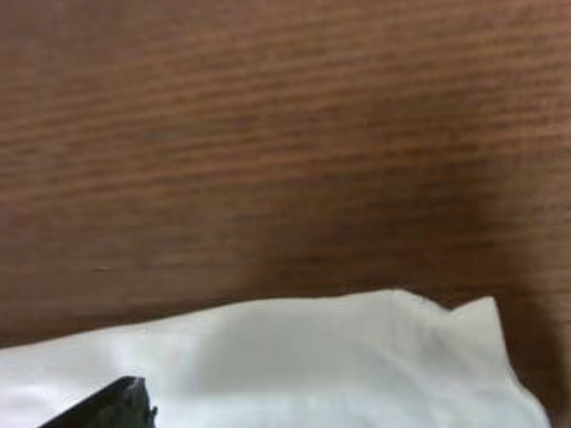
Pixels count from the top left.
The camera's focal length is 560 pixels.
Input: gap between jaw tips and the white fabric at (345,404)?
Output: 1.8 cm
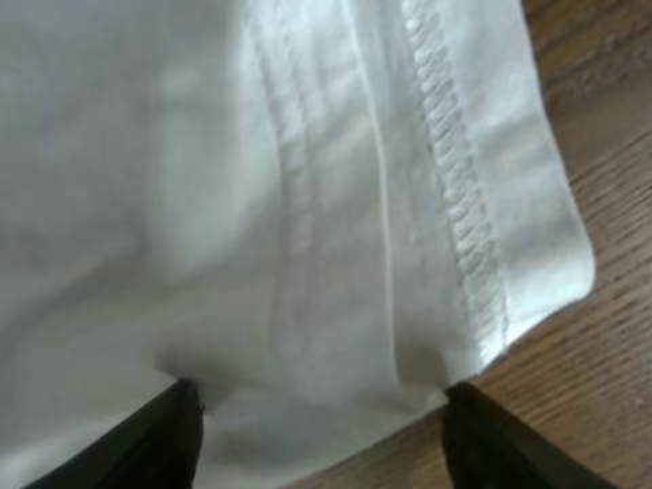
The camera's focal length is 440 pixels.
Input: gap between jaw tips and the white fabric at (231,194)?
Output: 4.8 cm
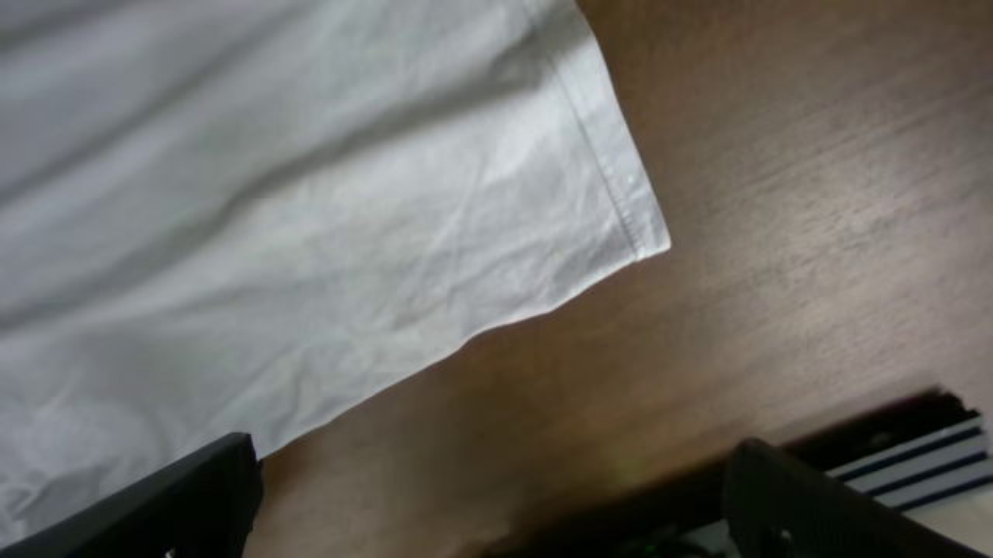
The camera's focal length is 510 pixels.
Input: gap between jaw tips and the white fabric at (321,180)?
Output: 20.3 cm
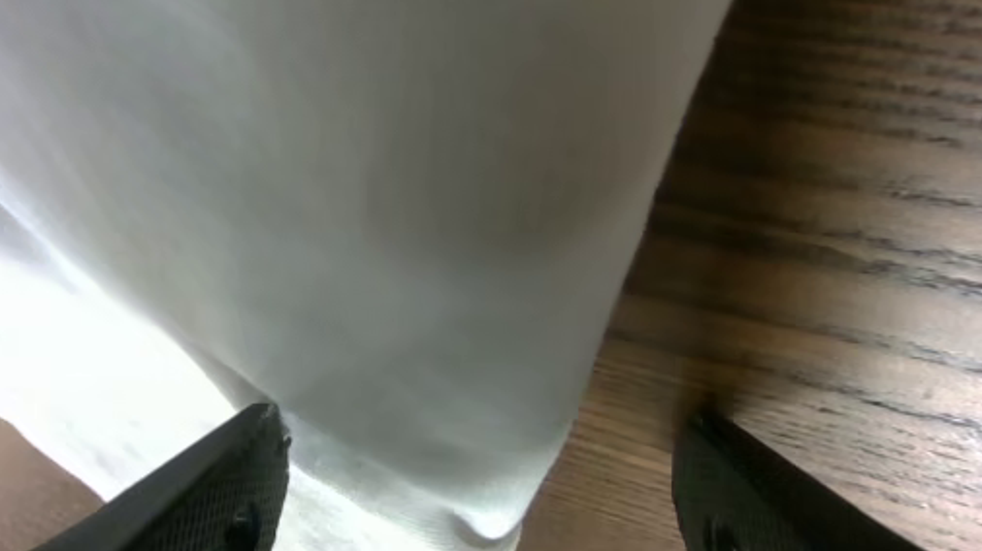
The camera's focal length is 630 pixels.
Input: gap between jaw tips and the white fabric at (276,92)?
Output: 5.9 cm
